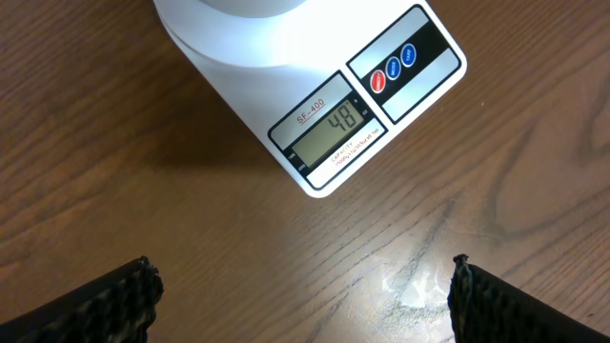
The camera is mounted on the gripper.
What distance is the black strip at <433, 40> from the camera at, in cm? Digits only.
22
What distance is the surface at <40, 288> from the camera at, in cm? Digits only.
23
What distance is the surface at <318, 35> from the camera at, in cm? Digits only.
21
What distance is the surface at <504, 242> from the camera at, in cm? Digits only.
24
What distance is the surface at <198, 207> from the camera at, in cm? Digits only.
23
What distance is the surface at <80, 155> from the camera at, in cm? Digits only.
23
